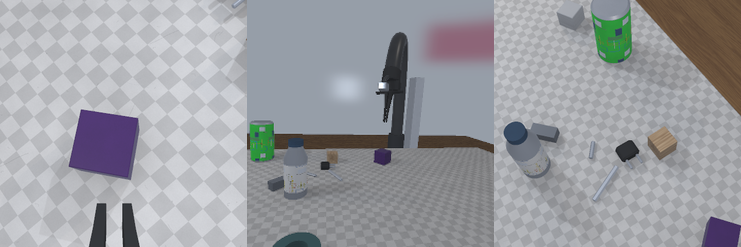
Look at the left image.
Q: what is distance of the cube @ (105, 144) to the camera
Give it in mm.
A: 203
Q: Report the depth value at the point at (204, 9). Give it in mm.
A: 268
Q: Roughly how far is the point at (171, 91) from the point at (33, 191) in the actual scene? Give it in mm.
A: 144
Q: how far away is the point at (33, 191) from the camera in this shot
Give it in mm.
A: 241
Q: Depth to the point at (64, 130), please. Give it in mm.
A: 251
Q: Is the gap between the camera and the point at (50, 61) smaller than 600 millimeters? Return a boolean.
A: true
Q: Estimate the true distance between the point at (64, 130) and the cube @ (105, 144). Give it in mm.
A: 62
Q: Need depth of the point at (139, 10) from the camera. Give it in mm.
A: 273
